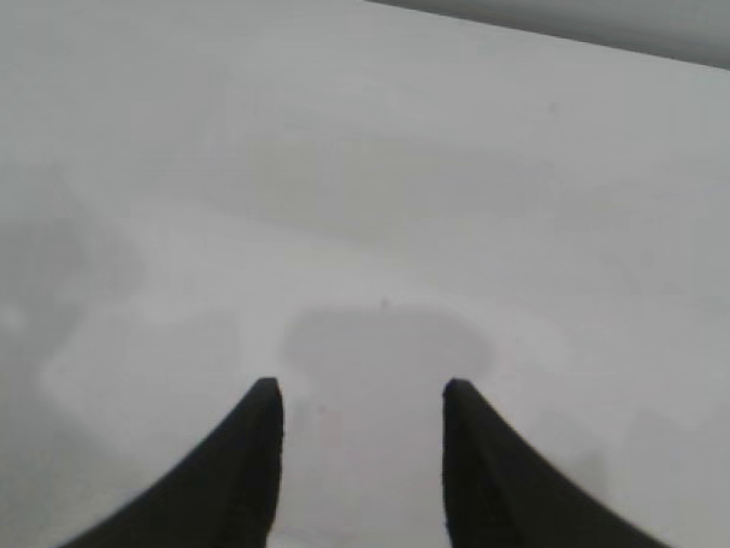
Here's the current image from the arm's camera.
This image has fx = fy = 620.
Operator: Straight-line distance, the spot at [229, 478] to the spot at [243, 439]? Use cm. Roughly is fine. Digits only.
Robot: 1
Operator: How far is it from the spot at [465, 92] over to the spot at [124, 43]? Use cm. Roughly is fine. Digits only.
Robot: 19
Operator: Checking: how far is the spot at [370, 190] from the spot at [588, 330]? Use cm. Roughly is fine. Digits only.
Robot: 12
